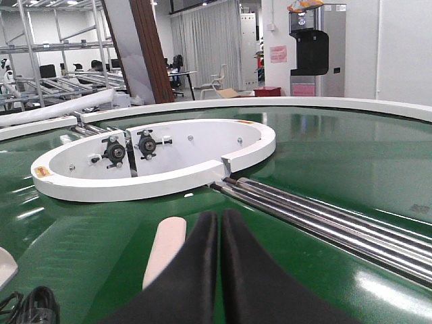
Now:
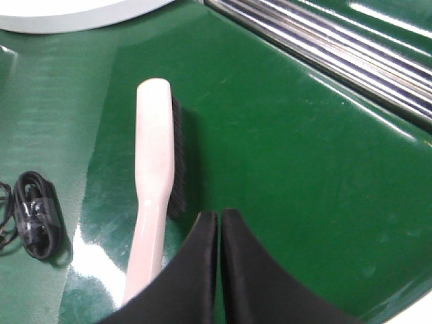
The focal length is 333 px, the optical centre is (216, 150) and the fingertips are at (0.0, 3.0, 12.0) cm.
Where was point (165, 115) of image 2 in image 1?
[178, 239]
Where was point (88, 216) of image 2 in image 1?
out of view
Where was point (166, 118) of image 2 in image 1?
[178, 241]
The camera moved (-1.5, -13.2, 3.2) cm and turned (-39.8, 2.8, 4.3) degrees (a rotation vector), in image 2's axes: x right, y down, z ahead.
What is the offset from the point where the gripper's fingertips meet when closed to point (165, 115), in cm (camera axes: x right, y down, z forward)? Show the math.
Match in image 1: (178, 239)
Lens distortion: small
With the camera's turn undone = (178, 239) rotated by (39.8, -2.8, -4.3) degrees = (156, 0)
Shift in y = 0 - 115 = -115 px
Pixels from centre = 0 - 150 = -150 px
Depth = (focal length · move down - pixels from centre · move ahead) / shift = (333 · (-13.2) - (-150) · 3.2) / (-115) = (-4395.6 - (-480)) / (-115) = -3915.6 / (-115) = 34.0 cm
Right of the camera = (x - centre x) · depth / focal length = (165 - 216) · 34.0 / 333 = -5.2 cm
Down from the camera = (y - centre y) · depth / focal length = (115 - 150) · 34.0 / 333 = -3.6 cm
From the fingertips = (right, down, depth) - fingertips = (-5.2, -3.6, 34.0) - (0.0, 3.0, 12.0) = (-5.2, -6.6, 22.0) cm
If I closed now, would that point be between the fingertips? no
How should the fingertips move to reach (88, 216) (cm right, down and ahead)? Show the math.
Match in image 1: out of view, so can't triangulate
Depth by eye ≈ 35.0 cm
Right of the camera = (x - centre x) · depth / focal length = (88 - 216) · 35.0 / 333 = -13.5 cm
Down from the camera = (y - centre y) · depth / focal length = (216 - 150) · 35.0 / 333 = 6.9 cm
From the fingertips = (right, down, depth) - fingertips = (-13.5, 6.9, 35.0) - (0.0, 3.0, 12.0) = (-13.5, 3.9, 23.0) cm
If I closed now, would that point be between the fingertips? no
